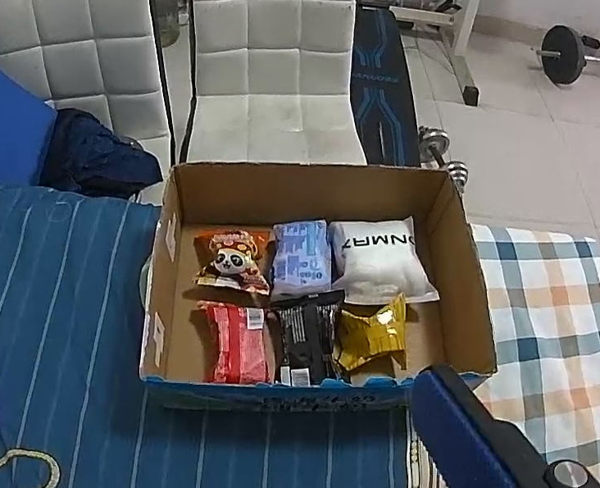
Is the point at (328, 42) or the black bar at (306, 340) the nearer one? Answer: Looks like the black bar at (306, 340).
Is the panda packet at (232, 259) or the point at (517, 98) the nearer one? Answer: Looks like the panda packet at (232, 259).
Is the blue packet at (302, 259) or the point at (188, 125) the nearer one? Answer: Looks like the blue packet at (302, 259).
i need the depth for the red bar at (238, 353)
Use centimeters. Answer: 50.6 centimeters.
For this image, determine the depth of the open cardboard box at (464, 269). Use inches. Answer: Estimated at 21.2 inches.
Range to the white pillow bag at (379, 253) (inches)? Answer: 22.1 inches or so.
